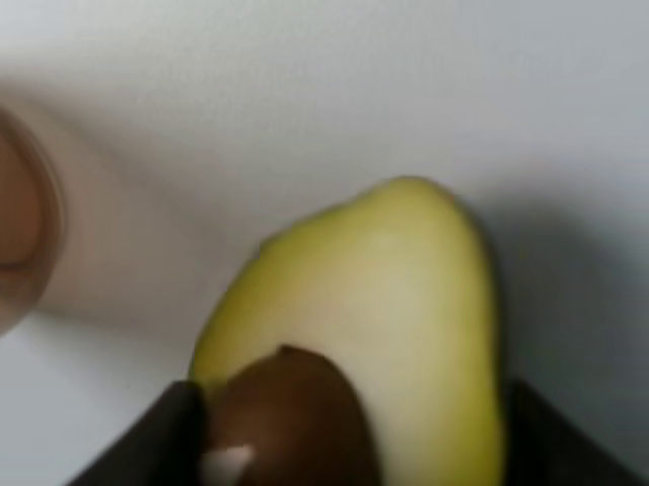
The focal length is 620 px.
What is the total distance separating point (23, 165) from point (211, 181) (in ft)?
0.132

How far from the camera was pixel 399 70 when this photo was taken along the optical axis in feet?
0.361

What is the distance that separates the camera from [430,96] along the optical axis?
110 millimetres

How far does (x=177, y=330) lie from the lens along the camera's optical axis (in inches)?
5.88

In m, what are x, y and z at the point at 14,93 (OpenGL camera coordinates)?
(-0.068, 0.033, -0.135)

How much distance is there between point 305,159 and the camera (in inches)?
4.80

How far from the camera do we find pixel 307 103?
11.7cm

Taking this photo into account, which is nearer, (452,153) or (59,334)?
(452,153)

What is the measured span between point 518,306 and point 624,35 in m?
0.052

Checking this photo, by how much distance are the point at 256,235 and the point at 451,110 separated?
0.049 metres

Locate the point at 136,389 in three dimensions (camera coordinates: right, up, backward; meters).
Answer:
(-0.049, -0.037, -0.161)

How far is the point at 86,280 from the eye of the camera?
0.496ft

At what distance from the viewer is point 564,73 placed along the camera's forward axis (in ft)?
0.337

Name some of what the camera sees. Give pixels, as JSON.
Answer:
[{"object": "avocado", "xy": [385, 305]}]

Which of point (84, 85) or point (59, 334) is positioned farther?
point (59, 334)

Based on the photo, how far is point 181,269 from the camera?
142 millimetres

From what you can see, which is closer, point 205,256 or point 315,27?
point 315,27

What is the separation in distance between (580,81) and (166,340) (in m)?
0.107
